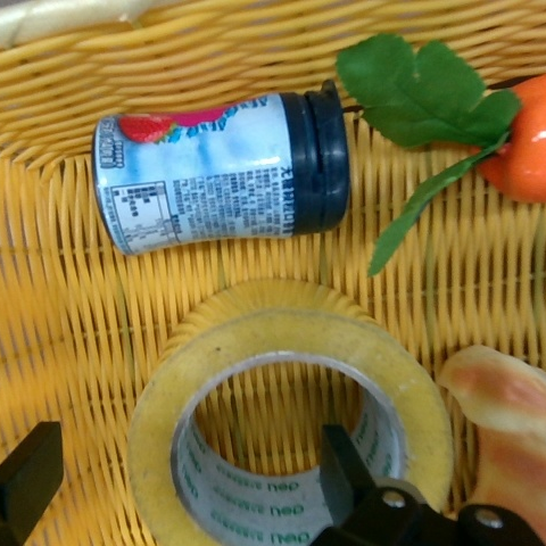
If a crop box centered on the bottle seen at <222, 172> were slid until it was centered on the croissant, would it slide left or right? right
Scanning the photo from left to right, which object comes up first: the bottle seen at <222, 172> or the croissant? the bottle
